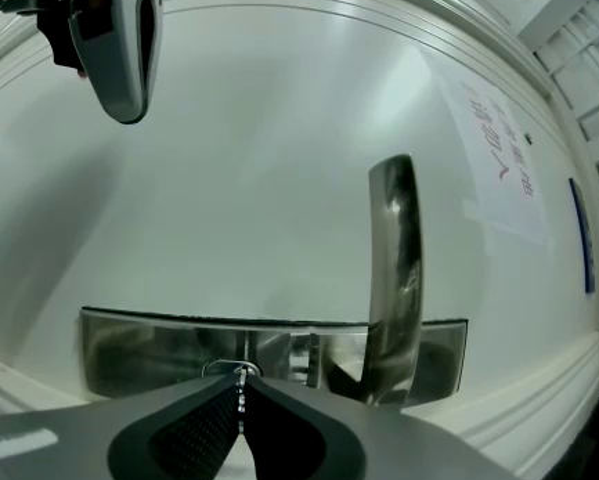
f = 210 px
how far away is the handle near (394, 256) from the camera in this shot
Reply in plain English. -> Roughly 3.6 in.
how far apart the lock plate near (144, 347) and the handle near (394, 256)
Reply in plain English. -> My estimate is 6.3 in.
Distance of the lock plate near (144, 347) from the lens? Reply in plain English. -> Maybe 4.1 in.
What's the distance from my viewpoint to the surface at (107, 374)? Reply in plain English. -> The surface at (107, 374) sits about 3.6 in away.
Please report the distance between the lens and the surface at (208, 208). Reply in plain English. -> 5.7 in or so.
